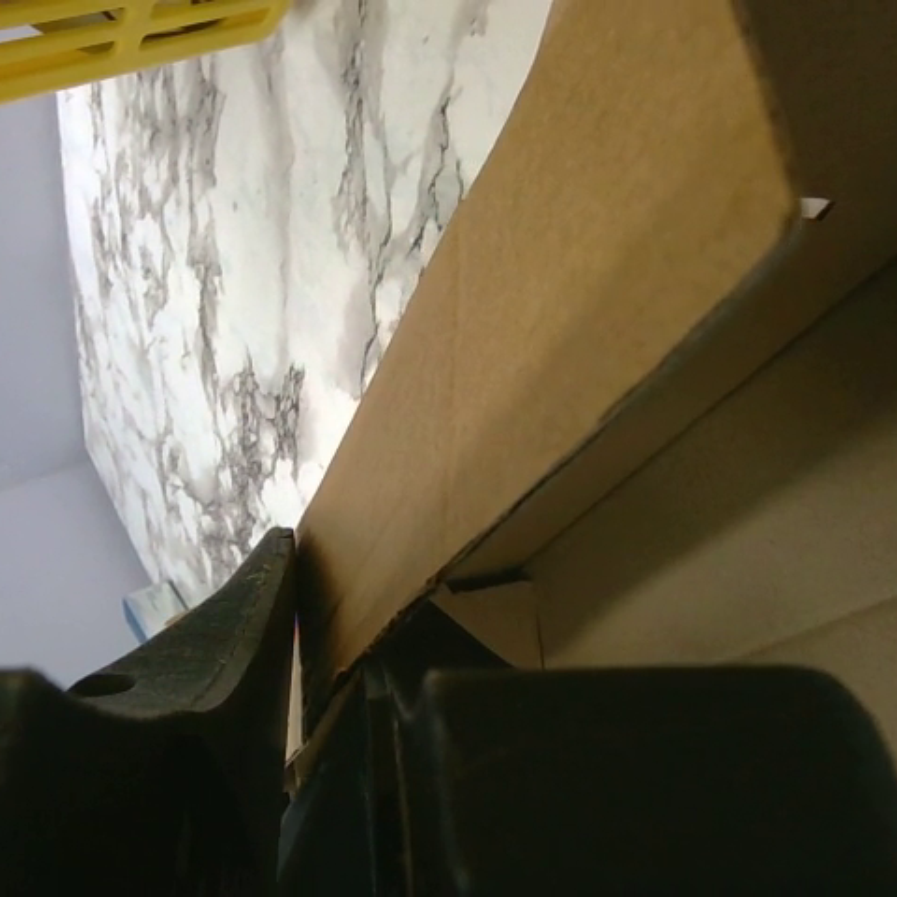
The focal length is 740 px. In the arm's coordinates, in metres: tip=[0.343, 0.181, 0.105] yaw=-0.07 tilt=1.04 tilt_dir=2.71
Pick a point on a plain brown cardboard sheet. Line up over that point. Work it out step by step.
Plain brown cardboard sheet: pixel (625, 266)
Spot straight below the gripper: (592, 440)
Error right in the picture ~ 0.068 m
Error up in the picture ~ 0.079 m
Picture right, in the arm's axes = (cos(yaw), sin(yaw)) = (cos(-0.07), sin(-0.07)) = (0.998, -0.070)
Picture up, in the arm's axes = (-sin(yaw), cos(yaw)) = (0.070, 0.998)
Move = error right * picture right + error up * picture up = 0.068 * (0.998, -0.070) + 0.079 * (0.070, 0.998) = (0.073, 0.074) m
Target = tip + move = (0.343, 0.181) + (0.073, 0.074) = (0.416, 0.255) m
Distance to move = sqrt(0.073**2 + 0.074**2) = 0.104 m
Lined up before the move (within 0.02 m)? 0.104 >= 0.02, so no
